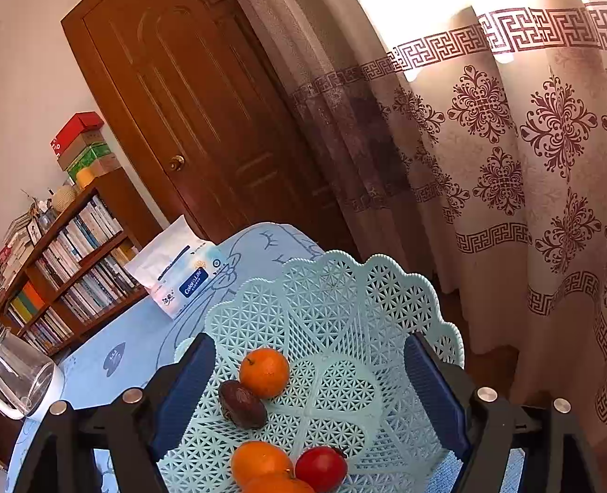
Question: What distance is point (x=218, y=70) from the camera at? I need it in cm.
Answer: 104.4 cm

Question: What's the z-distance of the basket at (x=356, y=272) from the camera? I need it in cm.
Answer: 20.7 cm

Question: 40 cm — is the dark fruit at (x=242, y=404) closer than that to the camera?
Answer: Yes

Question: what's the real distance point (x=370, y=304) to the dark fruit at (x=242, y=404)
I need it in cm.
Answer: 11.5 cm

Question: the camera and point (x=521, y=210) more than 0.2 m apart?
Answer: Yes

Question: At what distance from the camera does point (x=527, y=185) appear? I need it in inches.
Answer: 11.1 in

